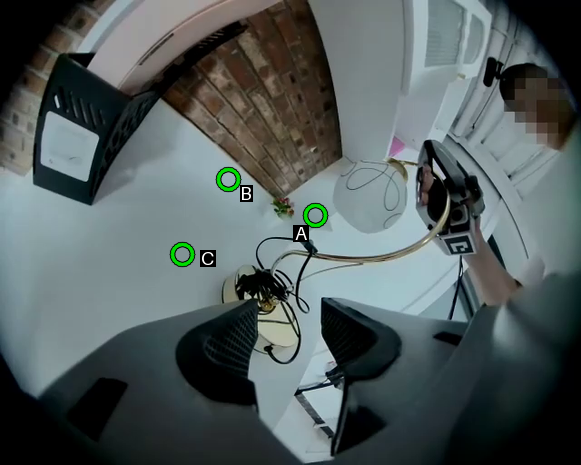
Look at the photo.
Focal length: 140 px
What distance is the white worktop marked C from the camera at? 20.7 cm.
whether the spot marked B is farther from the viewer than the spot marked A no
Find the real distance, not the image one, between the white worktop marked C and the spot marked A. They're about 52.0 cm apart.
